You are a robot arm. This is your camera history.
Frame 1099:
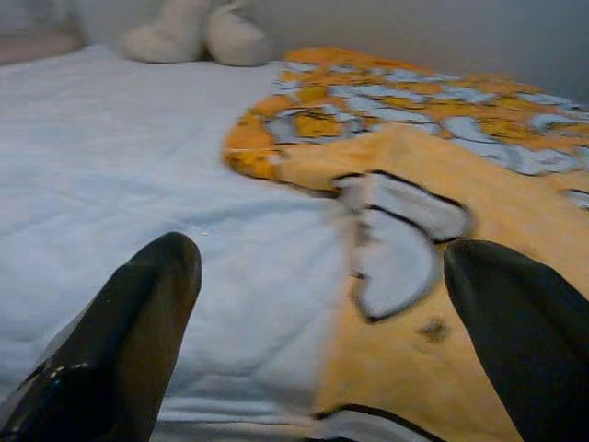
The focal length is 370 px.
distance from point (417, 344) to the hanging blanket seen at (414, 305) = 3.1 centimeters.
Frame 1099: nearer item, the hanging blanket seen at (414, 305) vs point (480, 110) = The hanging blanket seen at (414, 305).
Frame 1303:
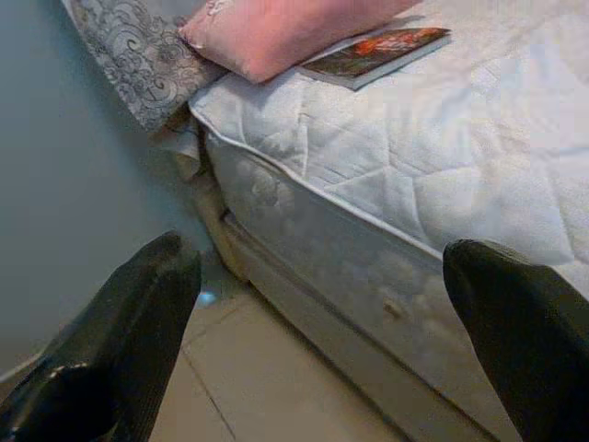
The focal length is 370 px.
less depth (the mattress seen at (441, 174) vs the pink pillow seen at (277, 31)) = The mattress.
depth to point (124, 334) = 6.1 centimeters.
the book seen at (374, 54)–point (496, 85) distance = 21.9 centimeters.
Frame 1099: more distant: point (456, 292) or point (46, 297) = Point (46, 297).
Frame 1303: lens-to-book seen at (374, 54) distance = 56.7 centimeters.
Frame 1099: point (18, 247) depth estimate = 36.2 centimeters.
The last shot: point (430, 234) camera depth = 32.9 centimeters.
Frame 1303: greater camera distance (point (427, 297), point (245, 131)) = Point (245, 131).
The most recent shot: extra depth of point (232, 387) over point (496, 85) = 45.4 centimeters.
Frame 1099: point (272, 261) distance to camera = 35.3 centimeters.
